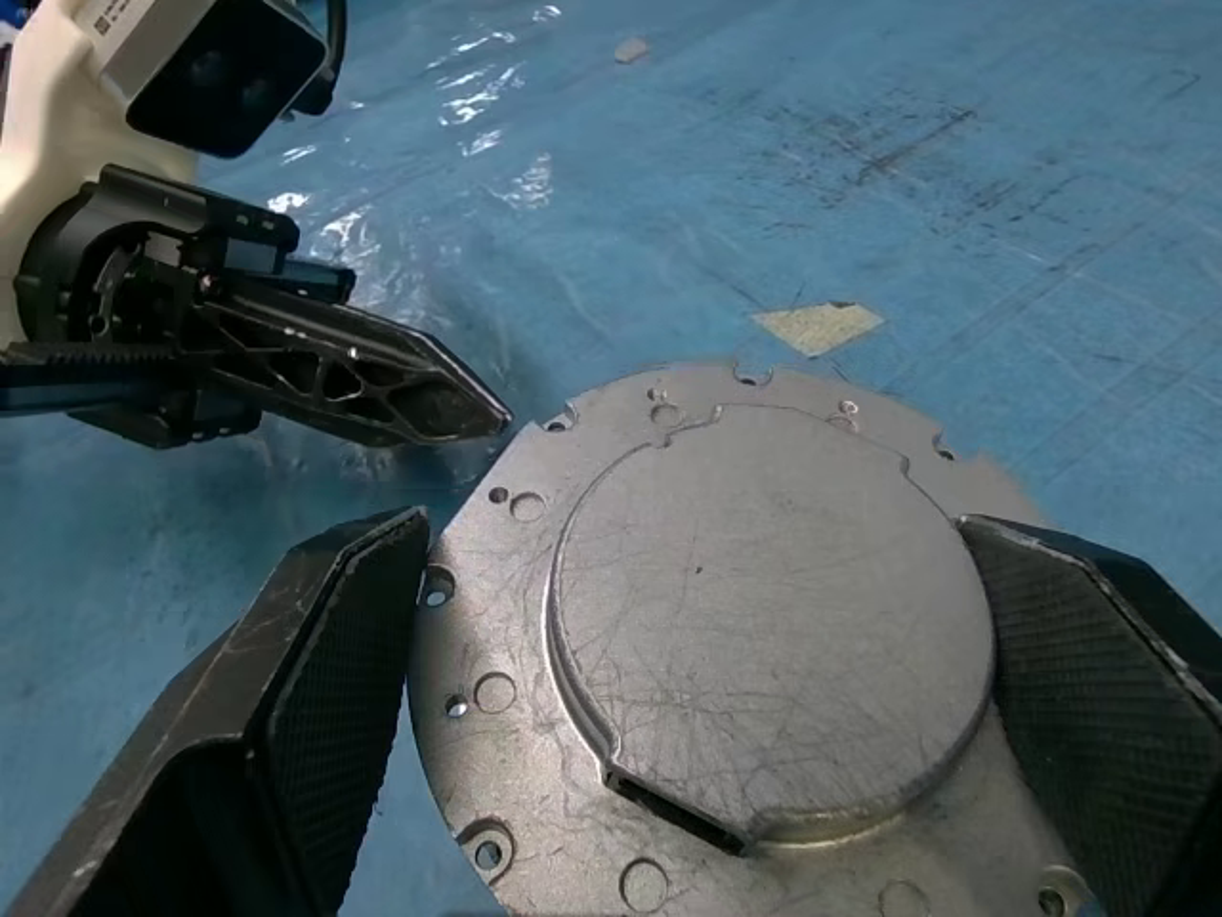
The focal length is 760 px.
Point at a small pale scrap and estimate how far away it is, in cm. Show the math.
Position in the image: (812, 329)
Edges: (777, 336), (883, 319)
Apparent size = √((883 − 777)² + (336 − 319)²) = 107 px
Physical size ≈ 2.9 cm
Distance from the camera = focal length × physical size ÷ apparent size = 760 × 2.9 ÷ 107 = 20.6 cm
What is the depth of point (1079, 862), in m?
0.073
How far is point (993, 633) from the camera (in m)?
0.085
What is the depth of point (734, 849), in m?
0.074
